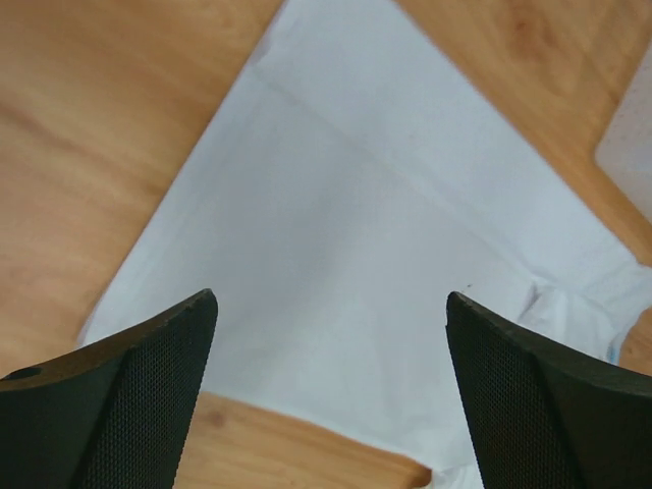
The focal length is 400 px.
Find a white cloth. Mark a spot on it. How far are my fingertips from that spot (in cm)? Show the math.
Where the fingertips would meet: at (329, 302), depth ~ 14.9 cm
White cloth: at (354, 187), depth ~ 32.5 cm
Ahead = object depth - fingertip depth = 32.5 - 14.9 = 17.6 cm
Right of the fingertips ~ 1.8 cm
Down from the fingertips ~ -6.9 cm
Distance = sqrt(ahead**2 + right**2 + down**2) = sqrt(17.6**2 + 1.8**2 + (-6.9)**2) = 19.0 cm
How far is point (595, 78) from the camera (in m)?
0.42
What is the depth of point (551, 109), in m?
0.40
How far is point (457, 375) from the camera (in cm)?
13.3
